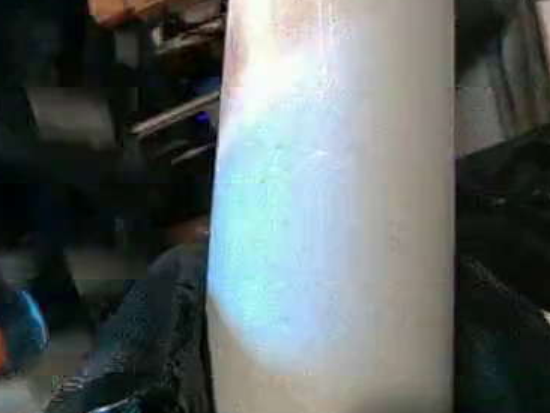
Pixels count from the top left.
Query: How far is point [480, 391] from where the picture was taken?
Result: About 0.077 m
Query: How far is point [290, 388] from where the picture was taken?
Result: About 0.077 m
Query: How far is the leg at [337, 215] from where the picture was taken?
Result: About 0.083 m
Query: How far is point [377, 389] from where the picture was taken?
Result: About 0.077 m
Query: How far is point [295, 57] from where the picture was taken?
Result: About 0.089 m
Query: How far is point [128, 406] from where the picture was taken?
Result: About 0.066 m
